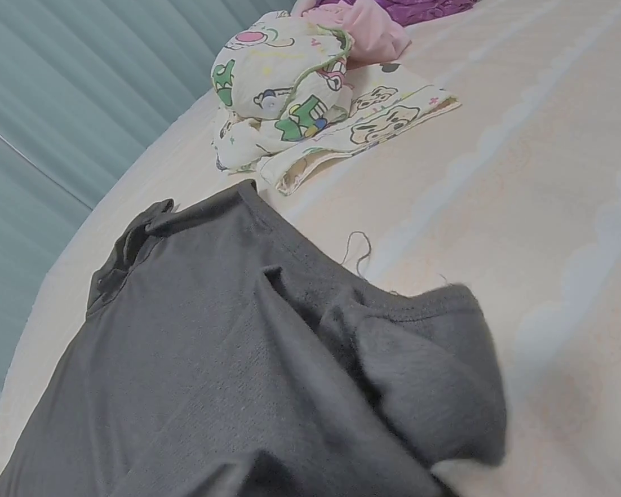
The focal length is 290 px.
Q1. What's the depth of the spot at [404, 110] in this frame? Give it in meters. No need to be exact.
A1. 0.20 meters

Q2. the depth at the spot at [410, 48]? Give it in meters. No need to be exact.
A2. 0.29 meters

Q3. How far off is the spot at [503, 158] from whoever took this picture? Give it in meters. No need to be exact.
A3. 0.13 meters

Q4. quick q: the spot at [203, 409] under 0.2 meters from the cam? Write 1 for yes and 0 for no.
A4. 1

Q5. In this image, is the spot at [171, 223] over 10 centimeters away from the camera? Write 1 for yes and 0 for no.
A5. 1

